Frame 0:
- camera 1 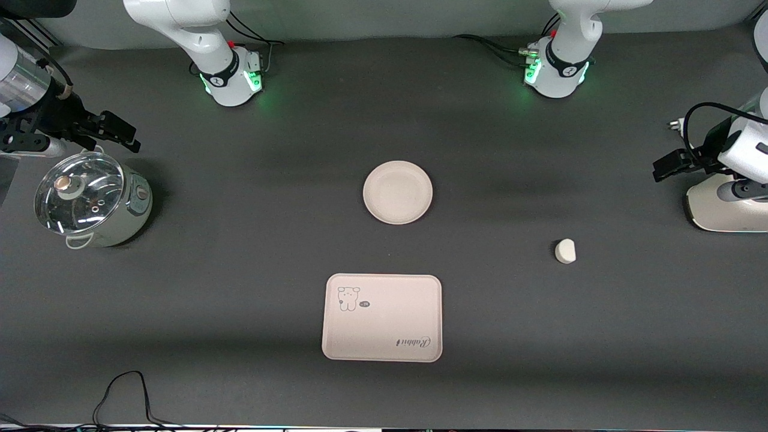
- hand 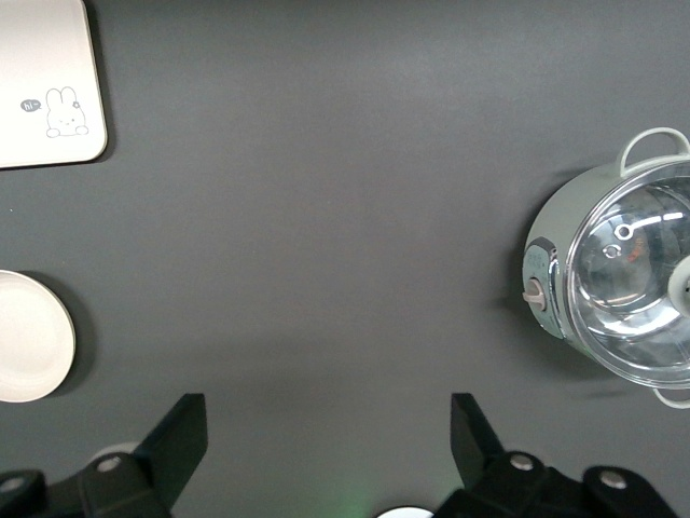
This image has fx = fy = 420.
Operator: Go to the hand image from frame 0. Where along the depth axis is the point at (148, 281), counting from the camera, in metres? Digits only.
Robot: 0.598
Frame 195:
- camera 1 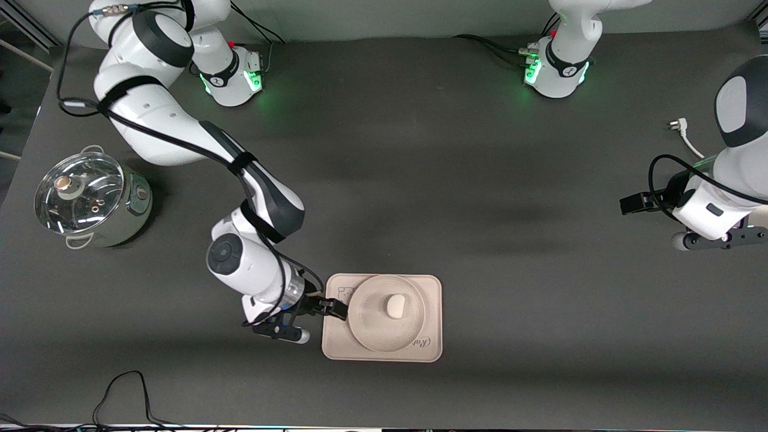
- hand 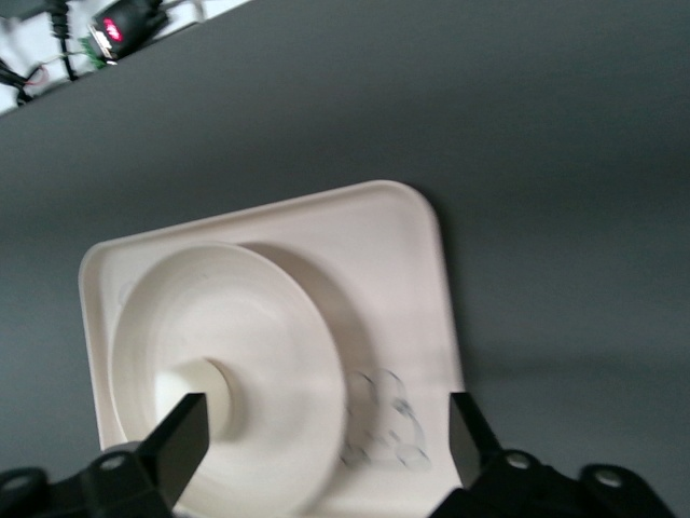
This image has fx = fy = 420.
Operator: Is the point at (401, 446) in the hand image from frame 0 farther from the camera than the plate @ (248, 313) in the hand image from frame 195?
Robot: yes
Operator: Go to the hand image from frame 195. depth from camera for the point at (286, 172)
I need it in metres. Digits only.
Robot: 0.299
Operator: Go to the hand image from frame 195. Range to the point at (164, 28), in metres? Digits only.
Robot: 0.342
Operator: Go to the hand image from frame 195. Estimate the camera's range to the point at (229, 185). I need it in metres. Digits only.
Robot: 0.315
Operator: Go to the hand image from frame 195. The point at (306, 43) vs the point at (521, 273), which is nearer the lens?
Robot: point at (521, 273)
